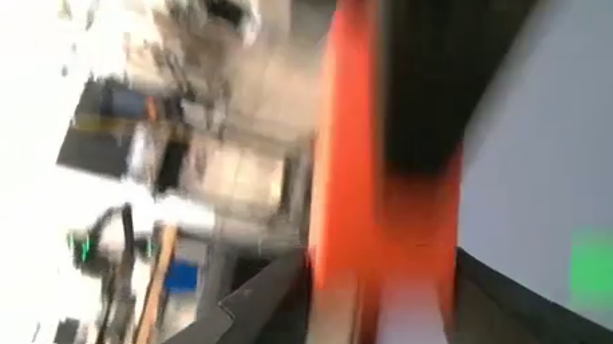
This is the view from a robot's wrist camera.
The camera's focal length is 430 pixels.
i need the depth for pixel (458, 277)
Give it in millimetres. Roughly 84 mm from the viewpoint.
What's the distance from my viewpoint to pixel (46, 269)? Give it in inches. About 111.5 in.
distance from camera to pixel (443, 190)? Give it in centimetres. Roughly 8.3 cm from the viewpoint.
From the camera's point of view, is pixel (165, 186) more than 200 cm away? Yes.
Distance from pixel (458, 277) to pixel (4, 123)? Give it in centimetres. Around 338.3 cm.
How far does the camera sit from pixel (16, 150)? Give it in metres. About 2.859 m from the camera.
